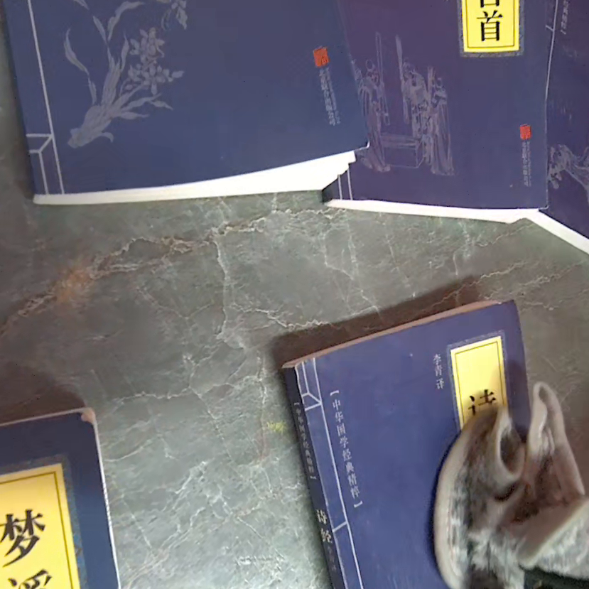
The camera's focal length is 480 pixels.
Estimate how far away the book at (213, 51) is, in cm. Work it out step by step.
Actual span ≈ 12.8 cm
Endpoints: (13, 62), (345, 44)
Span in pixels = sqrt((345 - 13)^2 + (62 - 44)^2) = 332 px
Depth = focal length * actual span / span in pixels = 480 * 12.8 / 332 = 18.5 cm
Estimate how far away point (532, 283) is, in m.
0.284
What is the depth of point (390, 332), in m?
0.229
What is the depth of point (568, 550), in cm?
21.0
